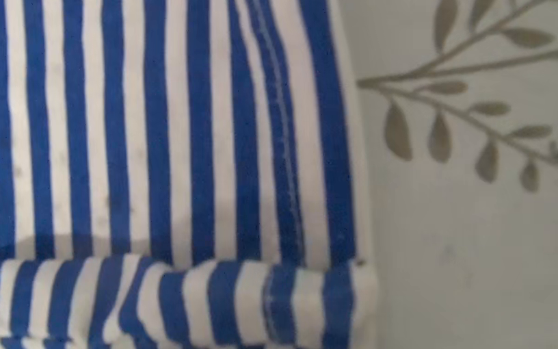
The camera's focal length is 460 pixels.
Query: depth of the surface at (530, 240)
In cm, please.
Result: 10 centimeters
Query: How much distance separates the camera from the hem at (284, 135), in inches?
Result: 4 inches
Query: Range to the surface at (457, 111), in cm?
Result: 9 centimeters
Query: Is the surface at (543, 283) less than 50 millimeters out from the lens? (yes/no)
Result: no
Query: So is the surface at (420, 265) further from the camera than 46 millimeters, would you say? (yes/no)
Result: yes
